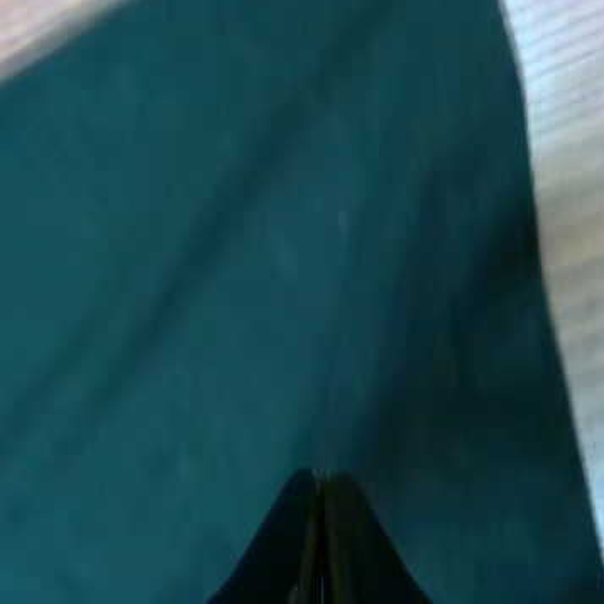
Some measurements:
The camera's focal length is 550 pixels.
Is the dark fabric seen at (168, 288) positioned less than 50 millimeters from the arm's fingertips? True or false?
false
